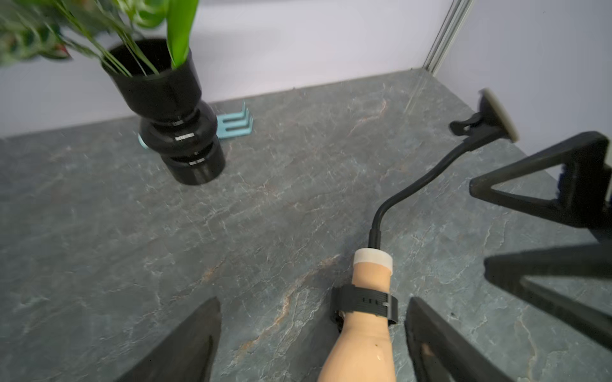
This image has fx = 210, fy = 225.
Operator: If the robot finishes with the small all-black wristwatch at pixel (351,299) and moves on to the black vase at pixel (162,97), is its sideways motion in the image to the left or right?
(1) right
(2) left
Robot: 2
Operator: Rotate the picture so its right edge becomes the top. Is the black vase at pixel (162,97) now below or above the small all-black wristwatch at pixel (351,299)?
(1) below
(2) above
Robot: 1
